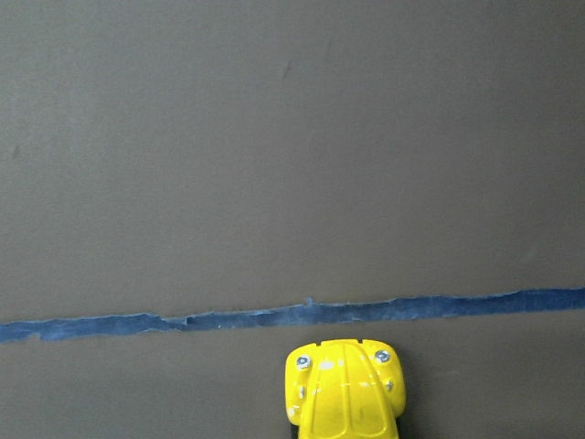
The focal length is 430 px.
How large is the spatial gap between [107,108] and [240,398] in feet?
0.47

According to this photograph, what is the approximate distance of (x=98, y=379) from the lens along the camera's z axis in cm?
19.1

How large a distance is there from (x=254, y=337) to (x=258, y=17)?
0.465ft

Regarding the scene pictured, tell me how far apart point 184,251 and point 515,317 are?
14.9 cm

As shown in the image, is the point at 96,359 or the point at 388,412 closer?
the point at 388,412

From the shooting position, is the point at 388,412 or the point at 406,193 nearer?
the point at 388,412

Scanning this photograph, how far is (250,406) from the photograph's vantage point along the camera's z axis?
18.9 centimetres

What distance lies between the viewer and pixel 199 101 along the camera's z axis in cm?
18.9

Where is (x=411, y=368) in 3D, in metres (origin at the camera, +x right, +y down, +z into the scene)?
(0.052, 0.064, 0.187)

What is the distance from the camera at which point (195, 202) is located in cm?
18.9

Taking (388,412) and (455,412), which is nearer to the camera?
(388,412)

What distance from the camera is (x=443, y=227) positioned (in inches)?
7.33

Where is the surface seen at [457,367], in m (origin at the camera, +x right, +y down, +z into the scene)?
(0.072, 0.064, 0.186)

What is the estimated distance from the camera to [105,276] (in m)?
0.19

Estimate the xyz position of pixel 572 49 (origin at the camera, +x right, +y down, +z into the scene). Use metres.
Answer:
(0.122, -0.075, 0.184)

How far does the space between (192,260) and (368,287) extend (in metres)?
0.08

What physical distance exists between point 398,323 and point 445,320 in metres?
0.02

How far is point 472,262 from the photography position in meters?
0.19

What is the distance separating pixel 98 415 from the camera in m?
0.19

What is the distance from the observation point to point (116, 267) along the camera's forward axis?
0.19m

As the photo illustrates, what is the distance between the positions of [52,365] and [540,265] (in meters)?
0.22
